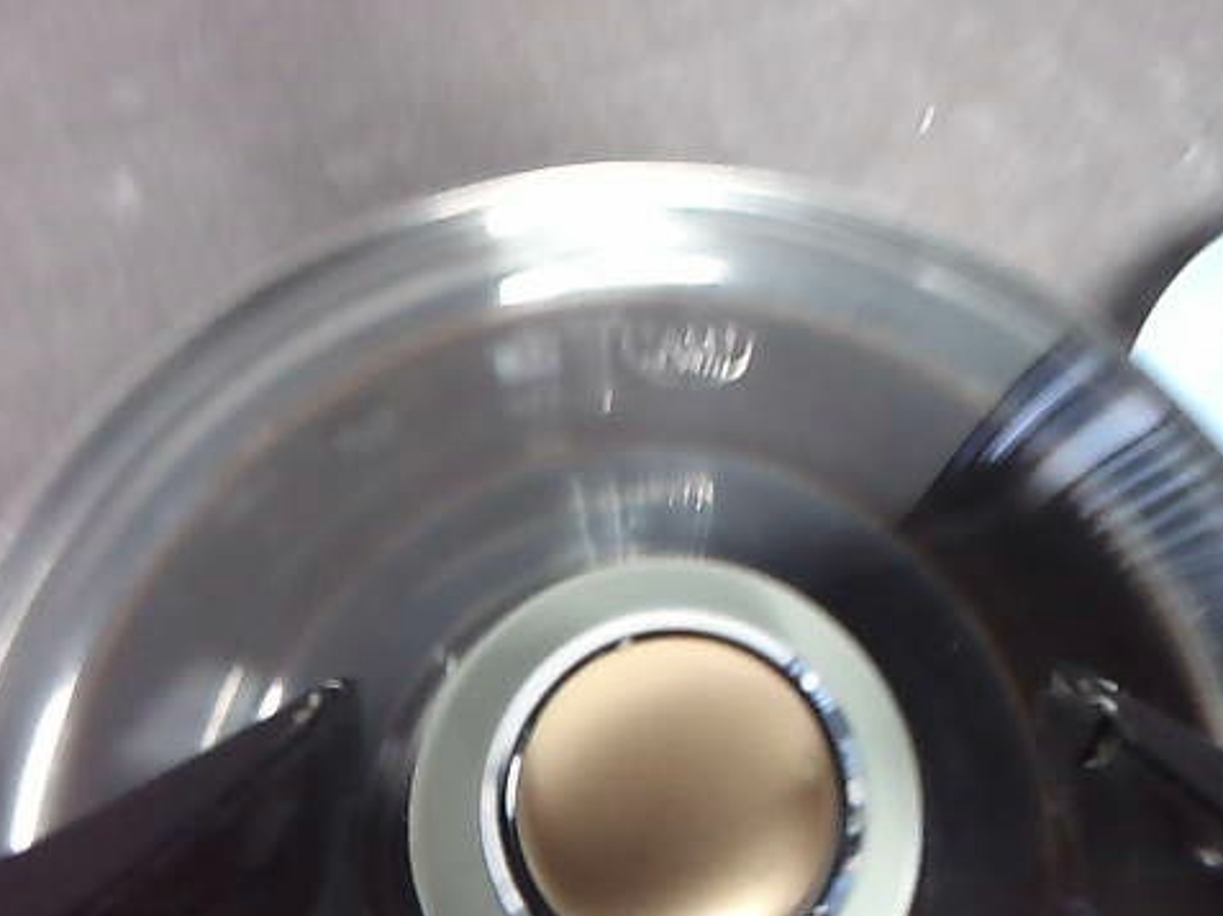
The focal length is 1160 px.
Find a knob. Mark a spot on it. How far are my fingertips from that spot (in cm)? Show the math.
Where the fingertips would meet: pixel (705, 709), depth: about 13.3 cm
Knob: pixel (675, 819), depth: about 14.0 cm
Forward = object depth - fingertip depth = 14.0 - 13.3 = 0.7 cm
Right of the fingertips: about -0.4 cm
Down from the fingertips: about 1.5 cm
Total distance = sqrt(forward^2 + right^2 + down^2) = sqrt(0.7^2 + (-0.4)^2 + 1.5^2) = 1.7 cm
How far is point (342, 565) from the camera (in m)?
0.241
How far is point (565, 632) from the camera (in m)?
0.154
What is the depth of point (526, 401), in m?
0.241
